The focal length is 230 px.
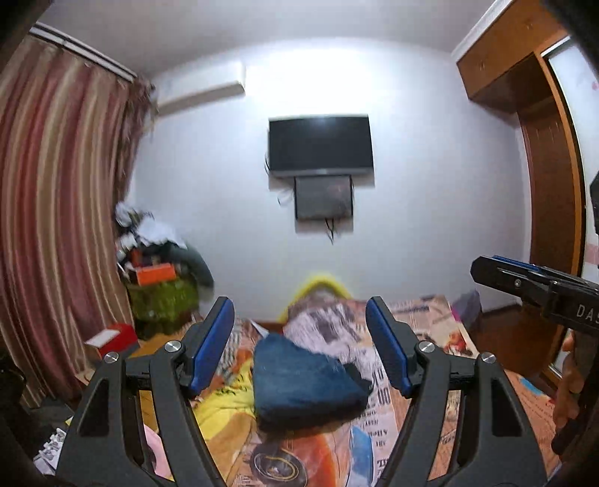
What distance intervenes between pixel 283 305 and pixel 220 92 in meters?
1.81

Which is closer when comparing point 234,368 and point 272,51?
point 234,368

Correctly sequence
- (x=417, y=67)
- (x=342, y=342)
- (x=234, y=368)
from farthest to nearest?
1. (x=417, y=67)
2. (x=234, y=368)
3. (x=342, y=342)

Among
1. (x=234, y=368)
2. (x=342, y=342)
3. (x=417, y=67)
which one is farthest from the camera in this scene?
(x=417, y=67)

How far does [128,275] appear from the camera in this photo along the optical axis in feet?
4.14

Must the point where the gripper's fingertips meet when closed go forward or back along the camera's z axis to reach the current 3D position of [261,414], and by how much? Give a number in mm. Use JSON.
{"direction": "forward", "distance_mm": 248}

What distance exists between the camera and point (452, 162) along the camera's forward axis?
1.48 metres

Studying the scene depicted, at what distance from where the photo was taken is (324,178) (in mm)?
1530

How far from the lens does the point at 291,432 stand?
1.365 feet

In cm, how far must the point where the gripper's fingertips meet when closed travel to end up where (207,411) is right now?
52.4

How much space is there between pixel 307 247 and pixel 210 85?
5.015 ft

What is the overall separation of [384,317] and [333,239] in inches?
61.76

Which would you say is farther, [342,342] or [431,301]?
[431,301]

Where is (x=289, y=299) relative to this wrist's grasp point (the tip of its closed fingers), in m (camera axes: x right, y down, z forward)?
(-0.080, 0.412, 1.604)

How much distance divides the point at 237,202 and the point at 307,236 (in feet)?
1.90

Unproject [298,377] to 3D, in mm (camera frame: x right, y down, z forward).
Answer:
(-3, 326, 478)

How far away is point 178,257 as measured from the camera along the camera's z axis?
1437mm

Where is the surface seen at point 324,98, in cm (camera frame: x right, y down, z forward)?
(19.1, -109.9, 151.5)

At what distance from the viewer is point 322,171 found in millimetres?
1533

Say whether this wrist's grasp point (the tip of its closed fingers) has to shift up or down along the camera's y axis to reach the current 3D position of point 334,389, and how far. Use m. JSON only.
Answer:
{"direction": "down", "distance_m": 0.300}

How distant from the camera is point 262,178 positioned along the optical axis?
163.9cm

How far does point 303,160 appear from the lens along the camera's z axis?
1.54 metres

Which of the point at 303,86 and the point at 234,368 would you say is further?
the point at 303,86

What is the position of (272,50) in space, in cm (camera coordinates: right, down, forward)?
(-23.8, -166.5, 147.2)

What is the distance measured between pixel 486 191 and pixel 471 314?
3.439 feet

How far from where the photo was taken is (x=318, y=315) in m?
0.86

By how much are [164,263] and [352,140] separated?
1562 mm
